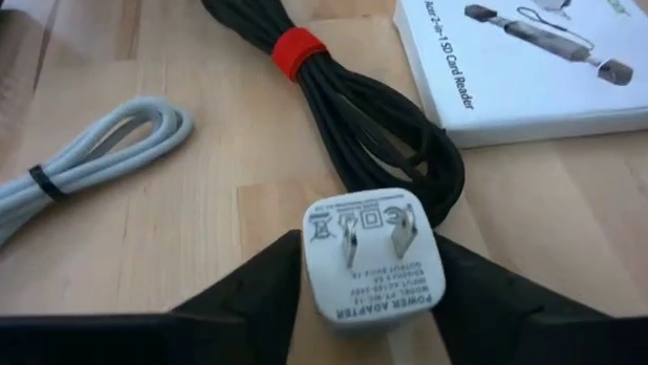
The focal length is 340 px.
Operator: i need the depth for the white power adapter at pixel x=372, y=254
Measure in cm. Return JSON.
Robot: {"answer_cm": 8.3}
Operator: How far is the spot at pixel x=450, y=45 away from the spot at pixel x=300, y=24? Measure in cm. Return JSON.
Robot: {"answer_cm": 7.6}
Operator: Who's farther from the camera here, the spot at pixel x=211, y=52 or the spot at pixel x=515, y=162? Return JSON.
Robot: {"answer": "spot at pixel x=211, y=52"}
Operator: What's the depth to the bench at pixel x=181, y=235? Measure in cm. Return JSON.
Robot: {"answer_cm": 12.3}
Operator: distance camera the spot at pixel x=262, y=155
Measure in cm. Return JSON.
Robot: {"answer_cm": 13.9}
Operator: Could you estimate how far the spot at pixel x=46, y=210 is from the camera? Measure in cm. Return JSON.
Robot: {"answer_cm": 12.7}
